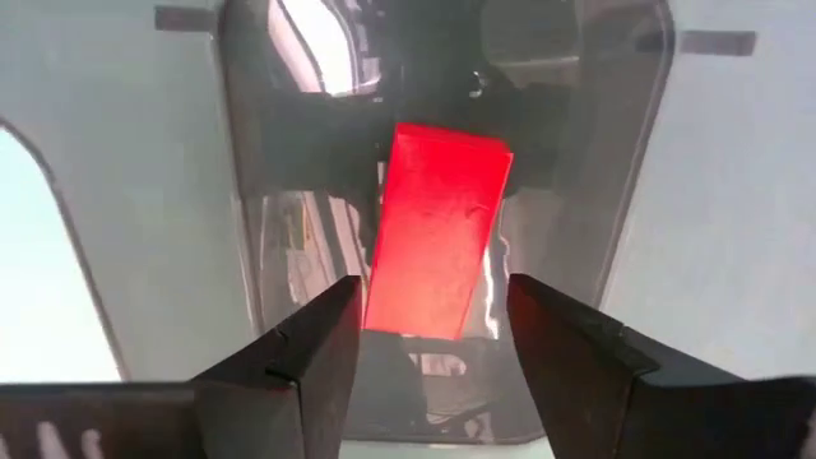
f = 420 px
**Question:** How far must the end effector move forward until its tips are level with the red block located at (435, 233), in meters? Use a full sentence.
**Answer:** The axial distance from the jaws to the red block located at (435, 233) is 0.010 m.

**Question:** how much do we translate the arm in the plane at right angles to the fingers to target the red block located at (435, 233)
(in meters) Use a full sentence.
**Answer:** The end effector points straight at the red block located at (435, 233) after shifting 0.002 m to the left and 0.015 m up.

